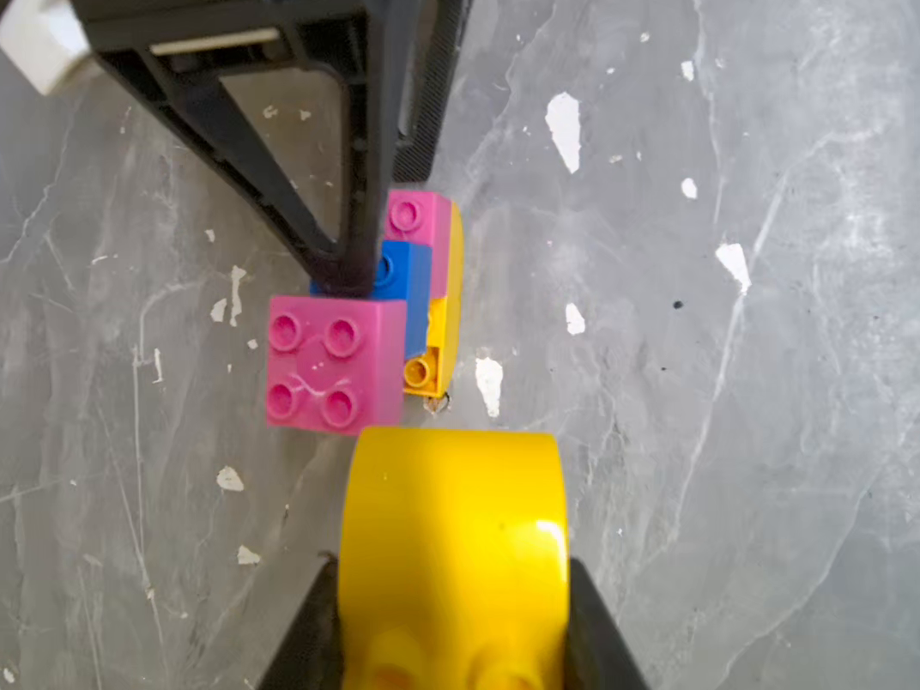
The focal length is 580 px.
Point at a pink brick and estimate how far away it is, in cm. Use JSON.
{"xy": [333, 340], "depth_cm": 15.4}
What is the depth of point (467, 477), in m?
0.08
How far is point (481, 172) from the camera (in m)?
0.21
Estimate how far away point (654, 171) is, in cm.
19.7
